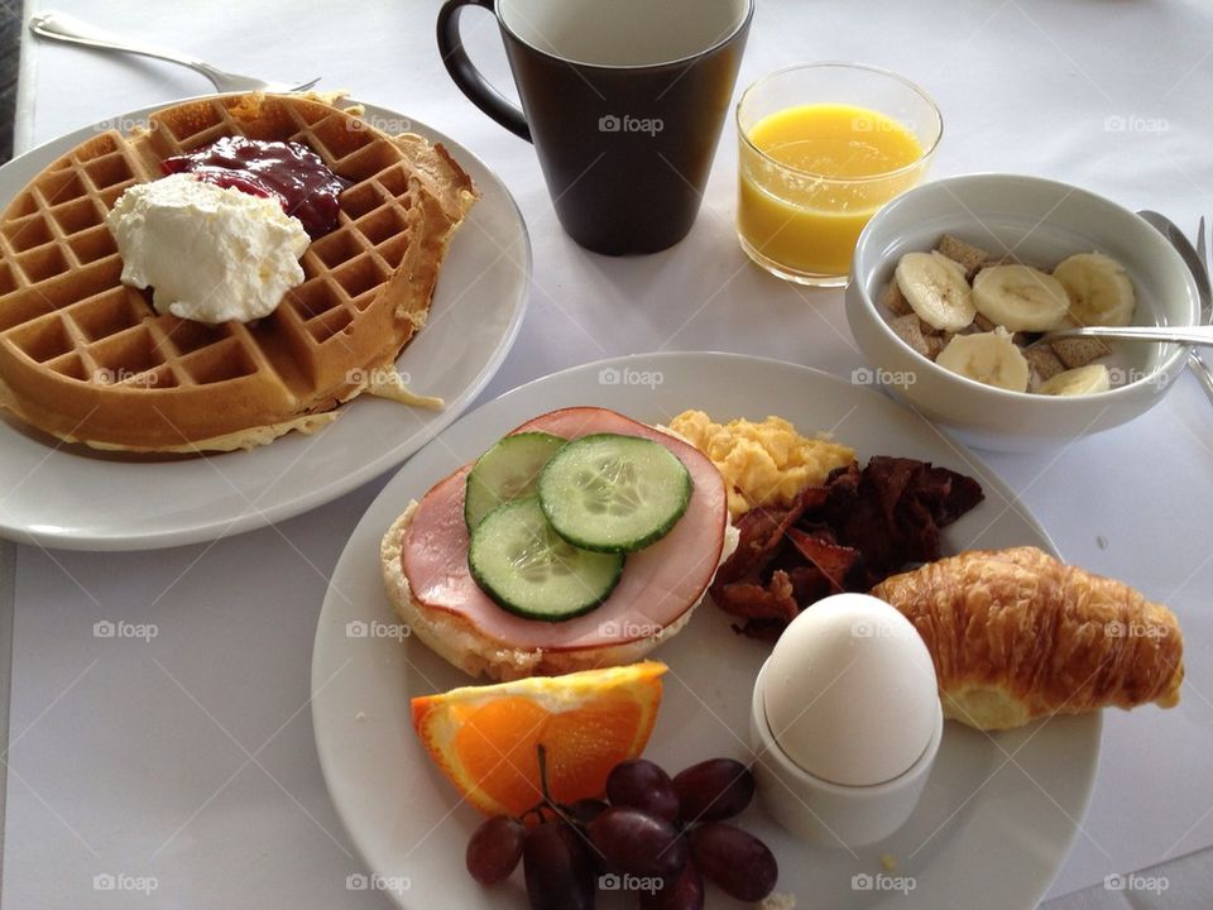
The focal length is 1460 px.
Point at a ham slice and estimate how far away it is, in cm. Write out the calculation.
Position in the image: (638, 584)
Endpoints: (406, 574), (722, 536)
Span in pixels = sqrt((722 - 406)**2 + (574 - 536)**2) = 318 px
True span ~ 10.3 cm
Distance = focal length * true span / span in pixels = 1460 * 10.3 / 318 = 47.3 cm
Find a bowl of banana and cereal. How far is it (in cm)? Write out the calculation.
Position in the image: (1003, 303)
Endpoints: (852, 283), (1195, 321)
Span in pixels = sqrt((1195 - 852)**2 + (321 - 283)**2) = 345 px
True span ~ 12.6 cm
Distance = focal length * true span / span in pixels = 1460 * 12.6 / 345 = 53.3 cm
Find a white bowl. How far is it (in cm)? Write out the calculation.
Position in the image: (1041, 245)
Endpoints: (852, 276), (1193, 324)
Span in pixels = sqrt((1193 - 852)**2 + (324 - 276)**2) = 344 px
True span ~ 12.4 cm
Distance = focal length * true span / span in pixels = 1460 * 12.4 / 344 = 52.6 cm
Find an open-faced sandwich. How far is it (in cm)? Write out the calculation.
Position in the image: (560, 546)
Endpoints: (393, 602), (724, 493)
Span in pixels = sqrt((724 - 393)**2 + (602 - 493)**2) = 348 px
True span ~ 11.3 cm
Distance = focal length * true span / span in pixels = 1460 * 11.3 / 348 = 47.4 cm
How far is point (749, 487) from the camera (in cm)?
50.2
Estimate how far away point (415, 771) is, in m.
0.450
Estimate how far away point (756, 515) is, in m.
0.500
